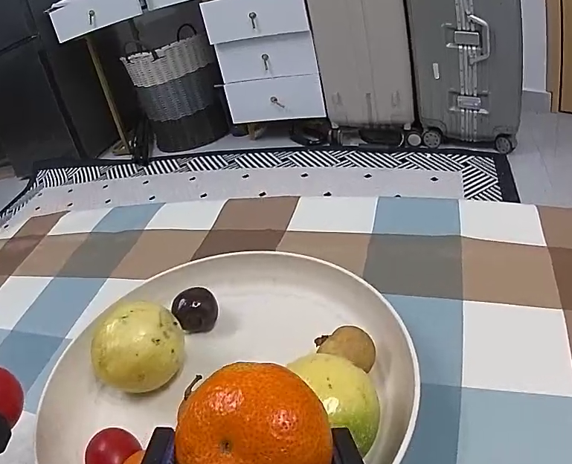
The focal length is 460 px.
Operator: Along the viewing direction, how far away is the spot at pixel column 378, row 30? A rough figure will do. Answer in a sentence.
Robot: That's 4 ft.
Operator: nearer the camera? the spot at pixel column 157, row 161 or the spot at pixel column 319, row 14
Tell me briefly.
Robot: the spot at pixel column 319, row 14
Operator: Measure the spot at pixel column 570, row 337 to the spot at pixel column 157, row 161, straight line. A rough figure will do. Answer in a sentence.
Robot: My estimate is 6 ft.
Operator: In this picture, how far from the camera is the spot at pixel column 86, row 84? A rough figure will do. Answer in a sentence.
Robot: It's about 6 ft away.
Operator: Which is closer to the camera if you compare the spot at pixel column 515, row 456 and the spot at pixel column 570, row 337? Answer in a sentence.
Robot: Pretty sure it's the spot at pixel column 515, row 456.
